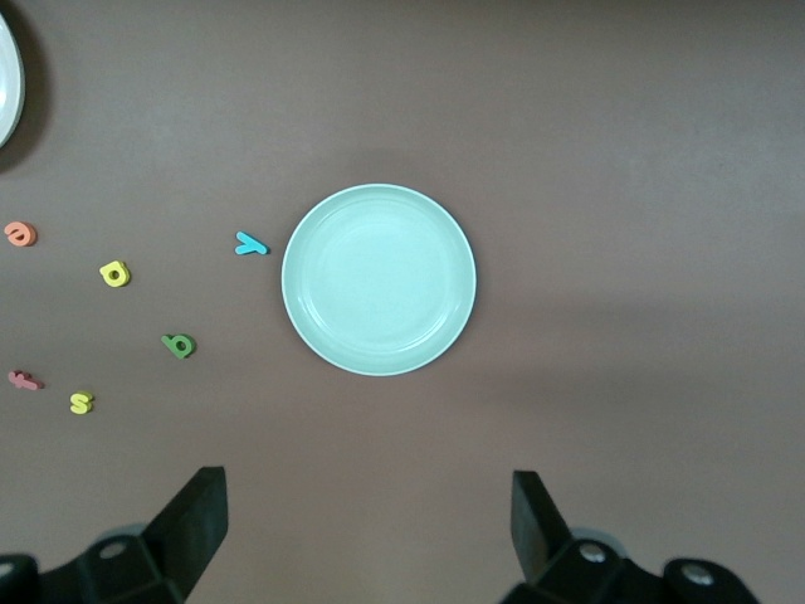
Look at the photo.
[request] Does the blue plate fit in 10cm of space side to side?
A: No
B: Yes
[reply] A: No
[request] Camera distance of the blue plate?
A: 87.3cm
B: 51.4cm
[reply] B: 51.4cm
